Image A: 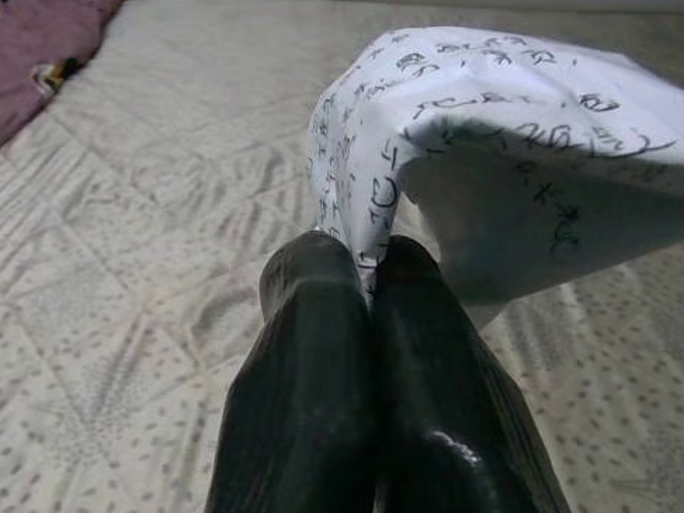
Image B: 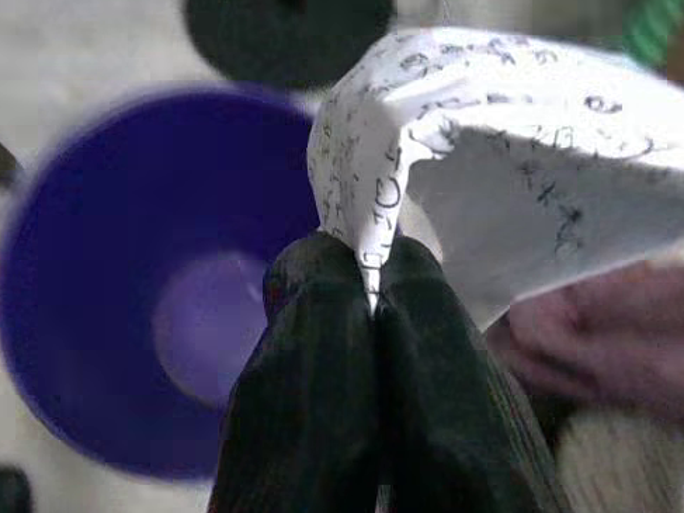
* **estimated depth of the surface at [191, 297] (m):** 0.632
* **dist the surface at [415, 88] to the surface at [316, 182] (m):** 0.033
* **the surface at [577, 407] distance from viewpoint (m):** 0.450
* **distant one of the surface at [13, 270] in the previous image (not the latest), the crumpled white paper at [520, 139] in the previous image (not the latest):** surface at [13, 270] in the previous image (not the latest)
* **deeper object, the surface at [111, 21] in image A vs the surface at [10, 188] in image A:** surface at [111, 21] in image A
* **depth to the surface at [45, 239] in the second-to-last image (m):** 0.591
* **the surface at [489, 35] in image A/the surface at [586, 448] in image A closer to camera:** surface at [489, 35] in image A
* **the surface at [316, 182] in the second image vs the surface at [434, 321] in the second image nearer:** surface at [434, 321] in the second image
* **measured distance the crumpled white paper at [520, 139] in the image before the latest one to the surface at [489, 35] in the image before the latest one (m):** 0.031
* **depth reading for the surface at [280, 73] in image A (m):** 0.928
